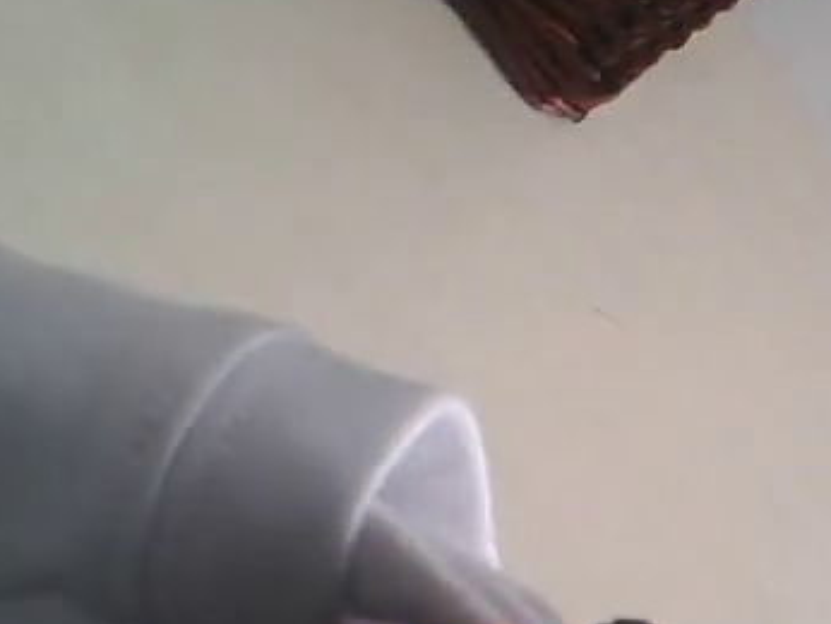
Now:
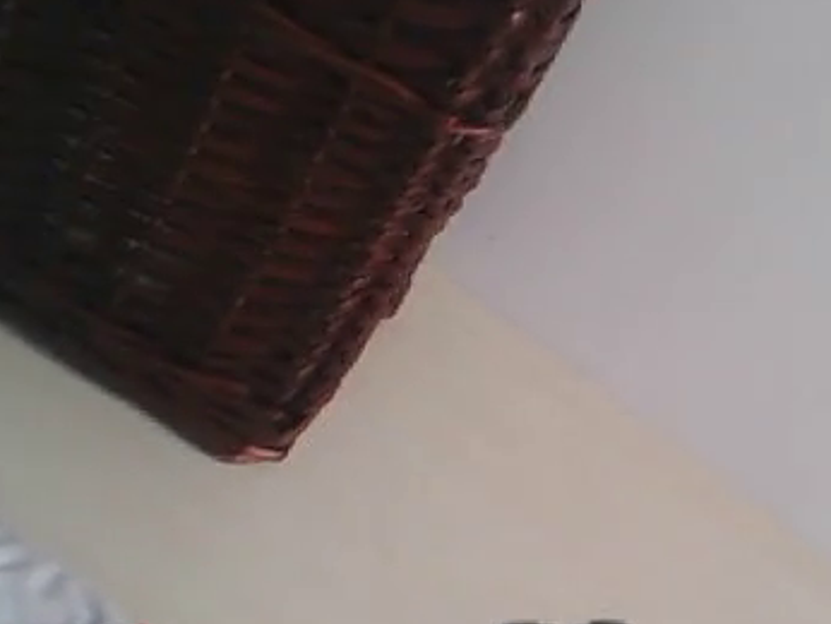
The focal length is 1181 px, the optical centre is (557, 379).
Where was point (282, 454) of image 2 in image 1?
[580, 116]
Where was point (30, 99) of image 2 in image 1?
out of view
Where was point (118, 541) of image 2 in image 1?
[437, 140]
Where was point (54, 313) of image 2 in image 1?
out of view
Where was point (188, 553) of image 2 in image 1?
[489, 174]
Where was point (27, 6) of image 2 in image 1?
out of view
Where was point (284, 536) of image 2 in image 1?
[565, 192]
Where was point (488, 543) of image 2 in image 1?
[724, 269]
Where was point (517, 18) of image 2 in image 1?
out of view
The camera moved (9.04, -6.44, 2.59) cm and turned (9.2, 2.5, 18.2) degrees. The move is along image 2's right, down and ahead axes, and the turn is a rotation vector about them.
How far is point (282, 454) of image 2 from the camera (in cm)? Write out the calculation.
Same point in image 1: (580, 116)
Lens distortion: small
Corrected for the turn = (580, 116) rotated by (-9.2, -2.5, -18.2) degrees = (477, 320)
Disparity in x = 477 - 282 = 195 px
Pixels from centre = 477 - 557 = -80 px
Depth = (focal length * move right - pixels from centre * move ahead) / disparity = (1181 * 9.04 - (-80) * 2.59) / 195 = (10676.24 - (-207.2)) / 195 = 10883.44 / 195 = 55.8 cm
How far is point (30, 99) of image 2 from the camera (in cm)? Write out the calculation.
Same point in image 1: out of view, so can't triangulate
Depth: about 47.9 cm
